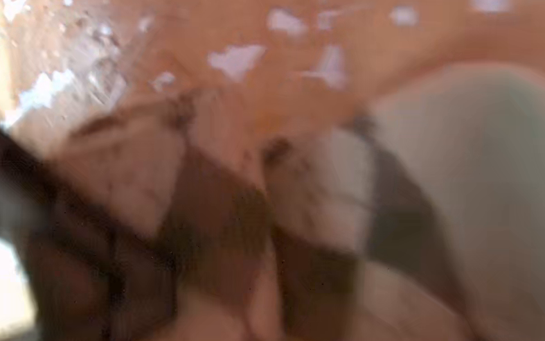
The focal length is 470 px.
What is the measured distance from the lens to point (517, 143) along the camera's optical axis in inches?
4.57

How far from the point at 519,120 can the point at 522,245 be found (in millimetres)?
26

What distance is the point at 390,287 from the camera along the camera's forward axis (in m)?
0.119

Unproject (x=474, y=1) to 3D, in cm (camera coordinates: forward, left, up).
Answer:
(11.7, -4.3, 3.5)

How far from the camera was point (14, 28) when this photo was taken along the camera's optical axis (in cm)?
13.6

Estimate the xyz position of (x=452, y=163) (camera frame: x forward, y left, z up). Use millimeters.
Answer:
(118, -40, 1)

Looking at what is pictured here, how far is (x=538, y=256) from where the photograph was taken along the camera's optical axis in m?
0.115

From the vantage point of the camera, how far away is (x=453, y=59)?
0.387 feet

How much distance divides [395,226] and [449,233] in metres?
0.012

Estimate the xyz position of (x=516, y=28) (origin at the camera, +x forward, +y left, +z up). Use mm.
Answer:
(116, -51, 28)

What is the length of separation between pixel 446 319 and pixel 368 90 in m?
0.054

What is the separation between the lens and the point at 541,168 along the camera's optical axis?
0.378 feet

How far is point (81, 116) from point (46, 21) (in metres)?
0.029

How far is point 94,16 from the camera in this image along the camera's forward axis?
0.430ft

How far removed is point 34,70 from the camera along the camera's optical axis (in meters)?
0.135

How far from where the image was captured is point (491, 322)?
11.6 centimetres

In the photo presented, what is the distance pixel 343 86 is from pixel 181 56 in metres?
0.043

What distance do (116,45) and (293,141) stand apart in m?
0.057
